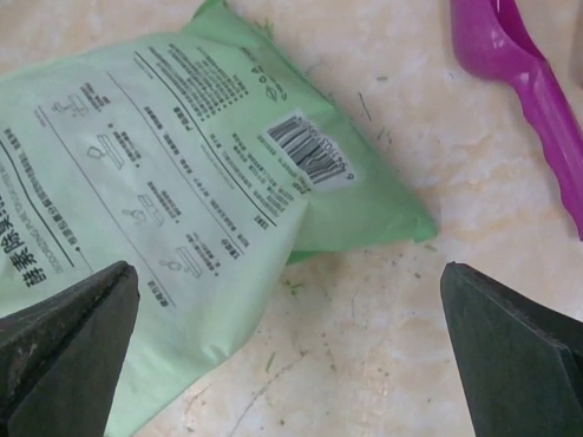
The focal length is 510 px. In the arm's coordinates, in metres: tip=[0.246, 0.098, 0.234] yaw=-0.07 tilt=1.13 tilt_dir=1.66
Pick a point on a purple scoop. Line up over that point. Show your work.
Purple scoop: pixel (499, 56)
Going straight down, the gripper lands at: (403, 302)
Gap right in the picture: about 0.074 m
Gap up in the picture: about 0.147 m
Picture right, in the arm's axes = (cos(yaw), sin(yaw)) = (cos(-0.07), sin(-0.07)) = (0.998, -0.070)
Picture up, in the arm's axes = (-sin(yaw), cos(yaw)) = (0.070, 0.998)
Move = gap right * picture right + gap up * picture up = 0.074 * (0.998, -0.070) + 0.147 * (0.070, 0.998) = (0.084, 0.142) m
Goal = tip + move = (0.246, 0.098) + (0.084, 0.142) = (0.330, 0.240) m
Length of the move = sqrt(0.084^2 + 0.142^2) = 0.165 m
Already lined up (within 0.02 m)? 0.165 >= 0.02, so no
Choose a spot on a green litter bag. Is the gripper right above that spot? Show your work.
Green litter bag: pixel (155, 152)
Going straight down, the gripper lands at: (403, 302)
Gap right in the picture: about -0.137 m
Gap up in the picture: about 0.090 m
Picture right, in the arm's axes = (cos(yaw), sin(yaw)) = (cos(-0.07), sin(-0.07)) = (0.998, -0.070)
Picture up, in the arm's axes = (-sin(yaw), cos(yaw)) = (0.070, 0.998)
Move = gap right * picture right + gap up * picture up = -0.137 * (0.998, -0.070) + 0.090 * (0.070, 0.998) = (-0.130, 0.099) m
Goal = tip + move = (0.246, 0.098) + (-0.130, 0.099) = (0.116, 0.197) m
Length of the move = sqrt((-0.130)^2 + 0.099^2) = 0.163 m
Lined up (within 0.02 m)? 0.163 >= 0.02, so no
